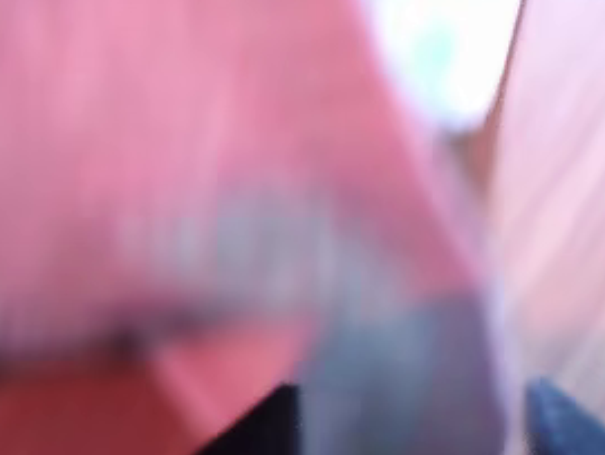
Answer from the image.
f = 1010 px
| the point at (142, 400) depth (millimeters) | 163 |
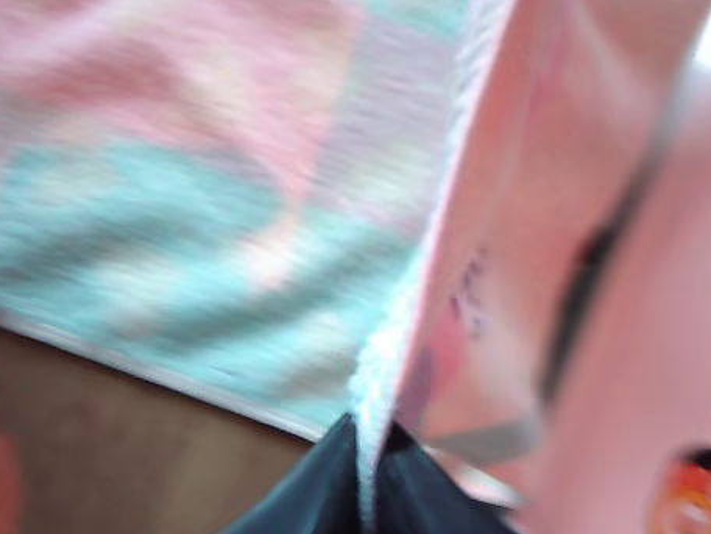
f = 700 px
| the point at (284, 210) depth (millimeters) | 258 |
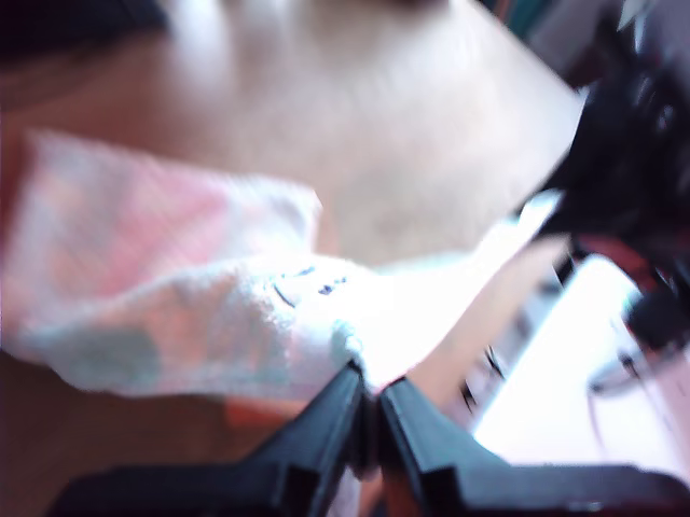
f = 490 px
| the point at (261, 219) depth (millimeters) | 410 |
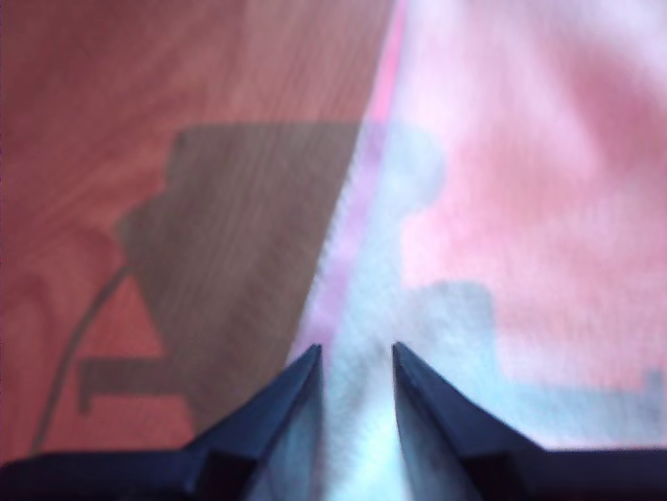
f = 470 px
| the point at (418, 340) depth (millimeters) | 151 |
